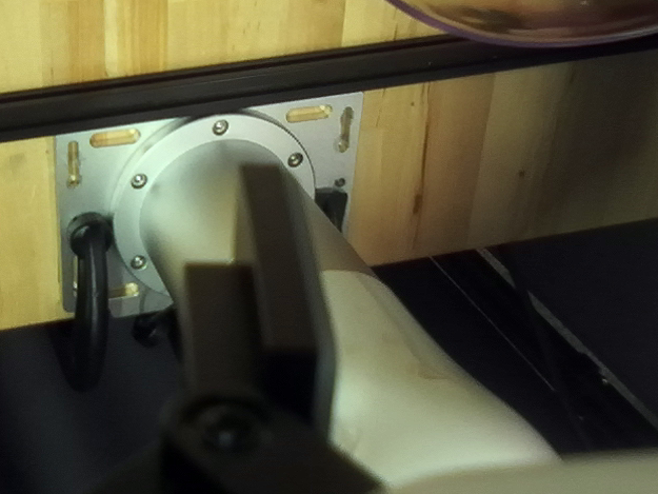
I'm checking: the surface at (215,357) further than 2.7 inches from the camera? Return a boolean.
true
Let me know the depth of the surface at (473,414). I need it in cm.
43.4
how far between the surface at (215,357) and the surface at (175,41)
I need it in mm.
515
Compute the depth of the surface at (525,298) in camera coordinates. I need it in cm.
100.6
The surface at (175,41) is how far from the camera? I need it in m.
0.611
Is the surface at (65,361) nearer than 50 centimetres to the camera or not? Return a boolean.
false
